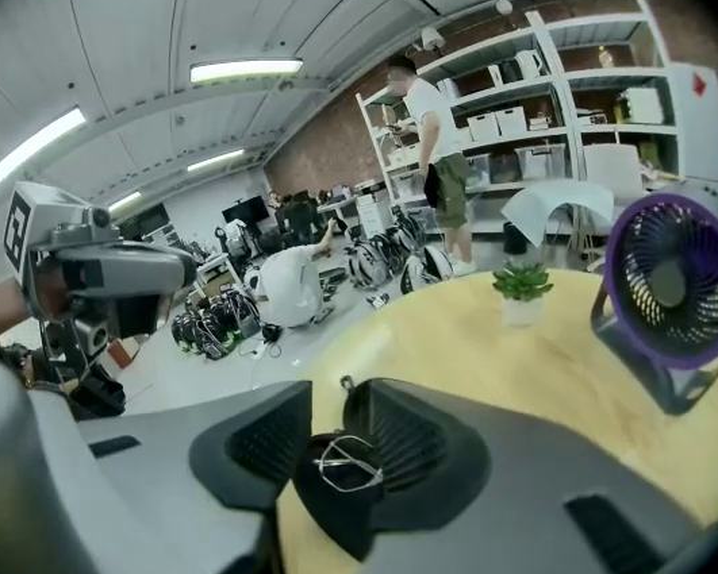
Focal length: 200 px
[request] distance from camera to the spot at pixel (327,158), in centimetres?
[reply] About 344.6 cm.
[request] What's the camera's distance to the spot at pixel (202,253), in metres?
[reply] About 2.816 m.
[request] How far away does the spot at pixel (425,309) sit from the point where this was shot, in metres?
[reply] About 0.334 m.
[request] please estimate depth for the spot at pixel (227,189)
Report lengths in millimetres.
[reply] About 4252 mm.
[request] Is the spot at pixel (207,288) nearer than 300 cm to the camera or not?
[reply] Yes.
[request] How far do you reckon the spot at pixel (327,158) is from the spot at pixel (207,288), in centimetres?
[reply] About 309.8 cm.
